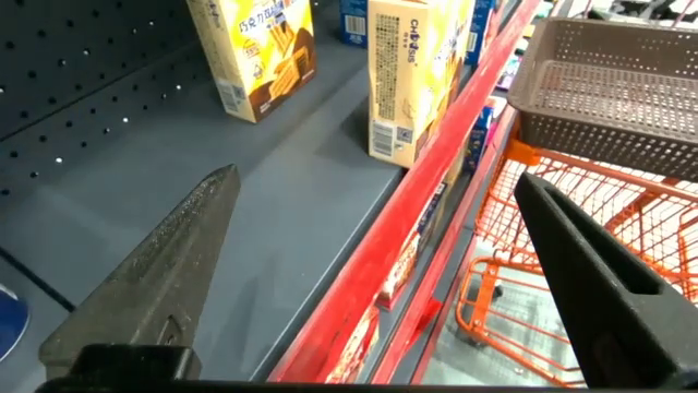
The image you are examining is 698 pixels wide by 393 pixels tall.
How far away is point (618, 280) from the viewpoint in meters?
0.08

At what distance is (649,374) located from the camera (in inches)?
2.73

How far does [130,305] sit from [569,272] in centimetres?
10.6

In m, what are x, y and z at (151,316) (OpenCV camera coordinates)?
(-0.040, 0.023, 0.072)

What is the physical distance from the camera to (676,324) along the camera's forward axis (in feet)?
0.23

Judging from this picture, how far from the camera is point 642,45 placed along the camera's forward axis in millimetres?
624

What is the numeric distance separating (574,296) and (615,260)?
0.044 feet

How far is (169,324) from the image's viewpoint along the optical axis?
7.9cm

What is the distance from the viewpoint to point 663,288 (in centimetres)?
7.9

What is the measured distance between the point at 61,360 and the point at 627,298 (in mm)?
112

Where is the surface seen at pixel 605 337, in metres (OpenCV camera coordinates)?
(0.059, 0.031, 0.081)

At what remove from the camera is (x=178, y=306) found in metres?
0.08

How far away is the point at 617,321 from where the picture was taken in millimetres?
78

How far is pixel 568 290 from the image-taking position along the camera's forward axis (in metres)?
0.10

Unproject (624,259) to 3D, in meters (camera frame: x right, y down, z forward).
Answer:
(0.067, 0.014, 0.086)
